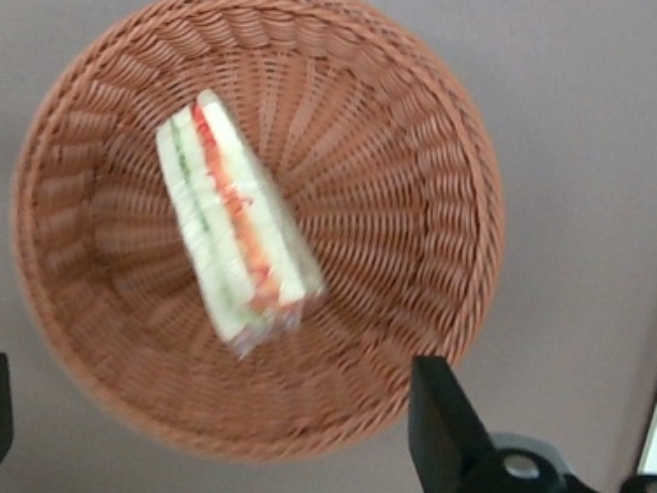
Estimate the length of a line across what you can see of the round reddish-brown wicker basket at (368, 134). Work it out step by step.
True span ≈ 28.7 cm
Edges: (84, 386), (429, 51)
Span in pixels = √((429 - 84)² + (386 - 51)²) = 481 px
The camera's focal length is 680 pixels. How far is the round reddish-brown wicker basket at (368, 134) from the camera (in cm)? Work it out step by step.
Depth = focal length · true span / span in pixels = 680 · 28.7 / 481 = 40.6 cm
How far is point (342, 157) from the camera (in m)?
0.434
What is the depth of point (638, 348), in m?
0.464
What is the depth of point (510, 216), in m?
0.453
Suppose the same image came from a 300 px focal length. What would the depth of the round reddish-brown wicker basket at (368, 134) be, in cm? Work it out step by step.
Depth = focal length · true span / span in pixels = 300 · 28.7 / 481 = 17.9 cm
